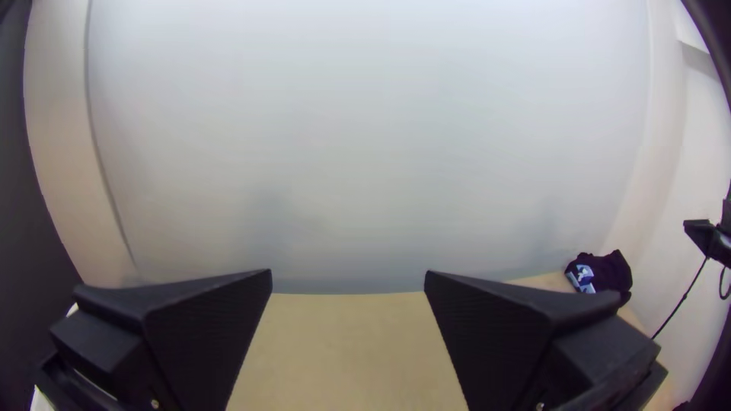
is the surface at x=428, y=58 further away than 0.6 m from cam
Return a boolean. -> False
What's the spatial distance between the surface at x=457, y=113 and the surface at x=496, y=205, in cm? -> Around 27.7 cm, point to point.
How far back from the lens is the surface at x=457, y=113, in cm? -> About 49.1 cm.
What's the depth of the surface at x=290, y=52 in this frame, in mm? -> Somewhere near 423 mm.
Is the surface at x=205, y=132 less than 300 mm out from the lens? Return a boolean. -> False
